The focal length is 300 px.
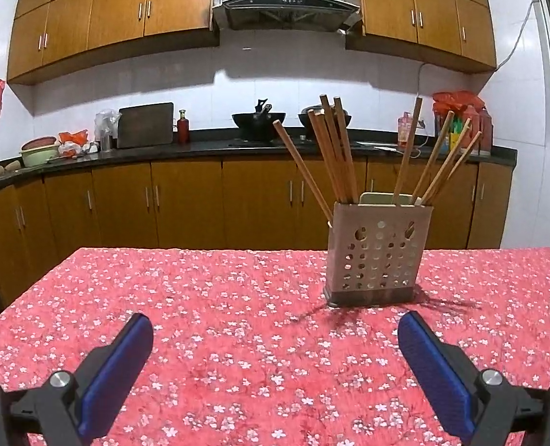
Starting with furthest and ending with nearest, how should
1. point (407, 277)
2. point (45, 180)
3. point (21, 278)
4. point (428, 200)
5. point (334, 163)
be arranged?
point (45, 180) → point (21, 278) → point (407, 277) → point (428, 200) → point (334, 163)

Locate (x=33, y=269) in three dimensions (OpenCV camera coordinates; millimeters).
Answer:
(-1374, 251, 1272)

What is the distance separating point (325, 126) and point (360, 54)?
1978mm

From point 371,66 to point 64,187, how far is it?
84.98 inches

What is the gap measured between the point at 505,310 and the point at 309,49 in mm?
1987

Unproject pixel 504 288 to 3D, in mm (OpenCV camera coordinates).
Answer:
(400, 109, 397)

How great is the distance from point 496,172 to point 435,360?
2.07 m

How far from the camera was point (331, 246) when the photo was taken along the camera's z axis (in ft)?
1.26

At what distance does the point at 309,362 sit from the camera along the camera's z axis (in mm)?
283

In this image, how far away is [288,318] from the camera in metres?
0.36

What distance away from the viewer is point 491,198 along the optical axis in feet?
5.23

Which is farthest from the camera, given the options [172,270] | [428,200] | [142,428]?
[172,270]

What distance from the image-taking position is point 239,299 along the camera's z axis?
1.318 feet

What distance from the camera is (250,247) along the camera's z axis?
62.81 inches

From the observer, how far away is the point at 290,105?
191.2 centimetres

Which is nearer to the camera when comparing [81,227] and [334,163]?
[334,163]

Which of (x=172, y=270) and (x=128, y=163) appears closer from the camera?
(x=172, y=270)

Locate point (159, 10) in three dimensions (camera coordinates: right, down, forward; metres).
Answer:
(-0.681, -1.266, 1.338)

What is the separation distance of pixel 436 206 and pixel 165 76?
6.401ft

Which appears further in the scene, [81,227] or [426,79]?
[426,79]

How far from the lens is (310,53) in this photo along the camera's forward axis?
1815 millimetres

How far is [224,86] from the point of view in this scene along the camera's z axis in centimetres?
185.0

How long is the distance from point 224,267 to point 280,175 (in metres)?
1.05
